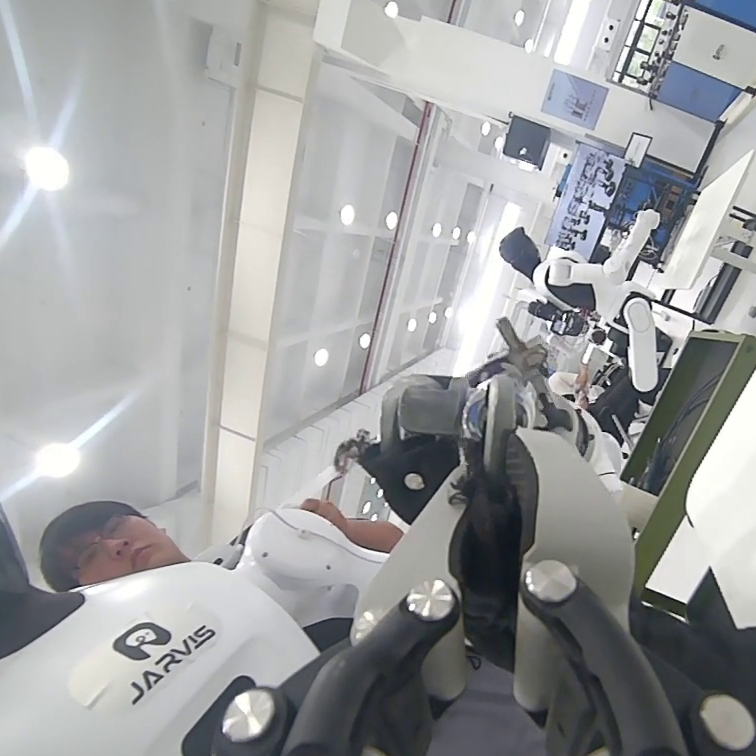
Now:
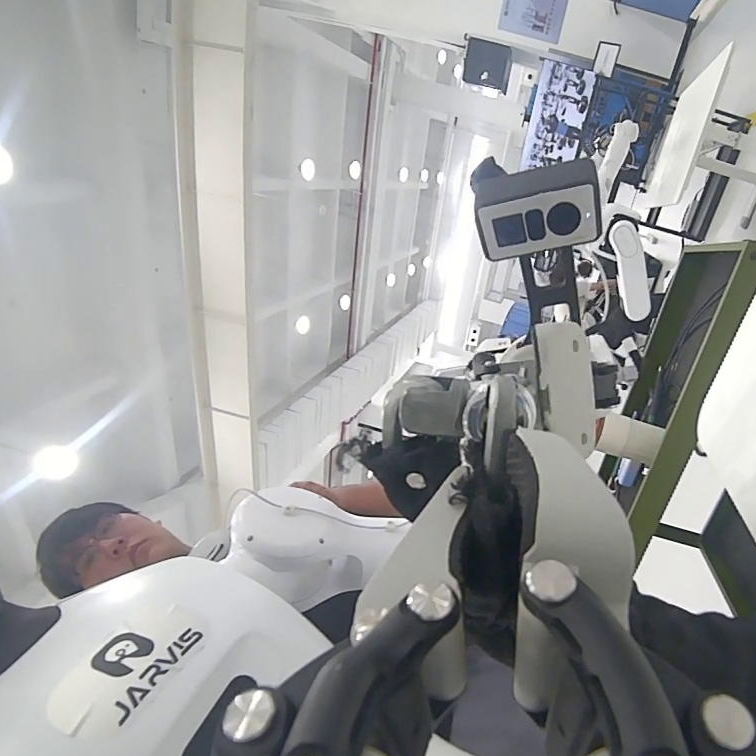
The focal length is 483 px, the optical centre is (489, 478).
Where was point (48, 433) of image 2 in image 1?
[55, 430]
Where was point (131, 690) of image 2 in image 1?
[147, 674]
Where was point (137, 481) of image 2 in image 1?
[134, 489]
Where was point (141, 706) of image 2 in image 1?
[154, 689]
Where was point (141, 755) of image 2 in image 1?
[148, 735]
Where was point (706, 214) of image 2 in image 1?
[717, 300]
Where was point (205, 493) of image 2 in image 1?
[200, 509]
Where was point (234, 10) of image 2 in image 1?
[299, 63]
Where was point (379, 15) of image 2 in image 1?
[432, 85]
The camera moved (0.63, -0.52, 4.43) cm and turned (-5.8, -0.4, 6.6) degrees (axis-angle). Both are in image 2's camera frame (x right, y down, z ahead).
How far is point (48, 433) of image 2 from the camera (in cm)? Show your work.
In image 1: (55, 430)
Lens distortion: too large to triangulate
Depth by eye ≈ 343.4 cm
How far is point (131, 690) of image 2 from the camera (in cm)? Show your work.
In image 1: (147, 674)
Lens distortion: too large to triangulate
Depth by eye ≈ 28.8 cm
